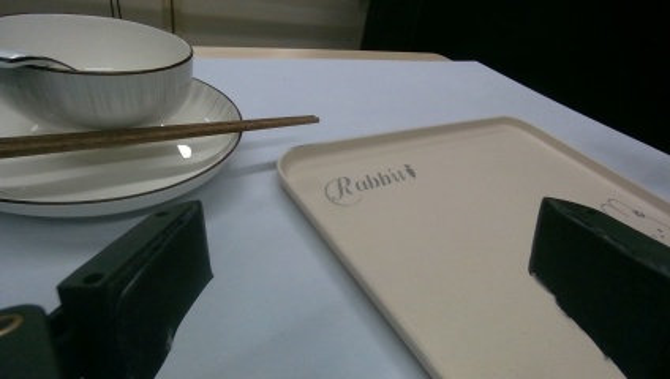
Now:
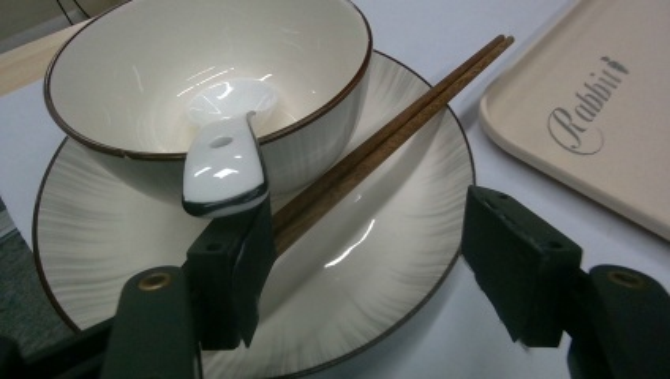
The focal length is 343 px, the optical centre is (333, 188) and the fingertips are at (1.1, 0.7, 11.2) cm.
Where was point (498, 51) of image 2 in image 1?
[304, 122]
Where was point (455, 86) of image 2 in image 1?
[254, 125]
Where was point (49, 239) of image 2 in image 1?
out of view
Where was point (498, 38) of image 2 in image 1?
[309, 115]
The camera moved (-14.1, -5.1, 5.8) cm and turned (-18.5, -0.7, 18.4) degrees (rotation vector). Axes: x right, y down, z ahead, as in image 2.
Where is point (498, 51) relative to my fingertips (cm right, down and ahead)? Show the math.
Same point in image 1: (304, 122)
Lens distortion: small
Without the rotation = (304, 122) rotated by (18.5, 0.7, -18.4) degrees = (264, 11)
Shift in x = 264 - 498 = -234 px
Pixels from centre = 264 - 333 = -69 px
Depth = (focal length * move right - pixels from centre * move ahead) / shift = (343 * (-14.1) - (-69) * 5.8) / (-234) = (-4836.3 - (-400.2)) / (-234) = -4436.1 / (-234) = 19.0 cm
Right of the camera = (x - centre x) * depth / focal length = (498 - 333) * 19.0 / 343 = 9.1 cm
Down from the camera = (y - centre y) * depth / focal length = (51 - 188) * 19.0 / 343 = -7.6 cm
From the fingertips = (right, down, depth) - fingertips = (9.1, -7.6, 19.0) - (1.1, 0.7, 11.2) = (8.0, -8.3, 7.8) cm
Between the fingers? no
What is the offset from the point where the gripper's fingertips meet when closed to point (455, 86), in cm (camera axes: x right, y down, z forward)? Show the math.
Same point in image 1: (254, 125)
Lens distortion: small
Without the rotation = (254, 125) rotated by (18.5, 0.7, -18.4) degrees = (214, 34)
Shift in x = 214 - 455 = -241 px
Pixels from centre = 214 - 333 = -119 px
Depth = (focal length * move right - pixels from centre * move ahead) / shift = (343 * (-14.1) - (-119) * 5.8) / (-241) = (-4836.3 - (-690.2)) / (-241) = -4146.1 / (-241) = 17.2 cm
Right of the camera = (x - centre x) * depth / focal length = (455 - 333) * 17.2 / 343 = 6.1 cm
Down from the camera = (y - centre y) * depth / focal length = (86 - 188) * 17.2 / 343 = -5.1 cm
From the fingertips = (right, down, depth) - fingertips = (6.1, -5.1, 17.2) - (1.1, 0.7, 11.2) = (5.0, -5.8, 6.0) cm
Between the fingers? no
